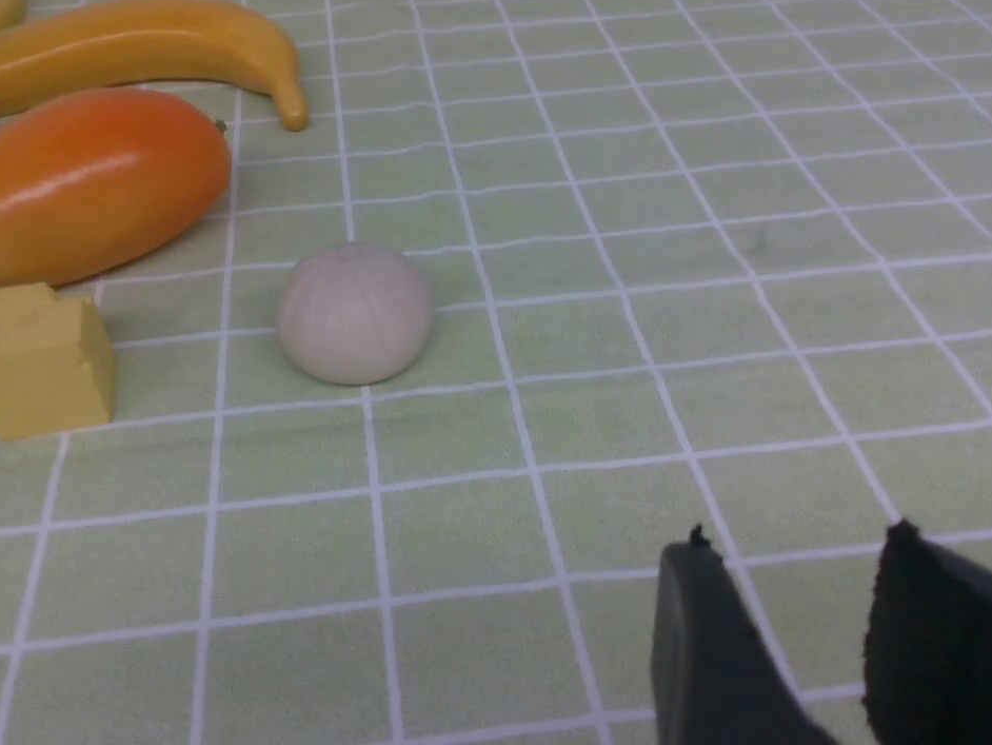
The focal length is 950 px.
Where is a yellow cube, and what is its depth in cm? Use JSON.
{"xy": [38, 356], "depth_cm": 29.1}
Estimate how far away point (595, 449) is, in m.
0.296
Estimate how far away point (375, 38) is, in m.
0.518
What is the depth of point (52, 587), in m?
0.268
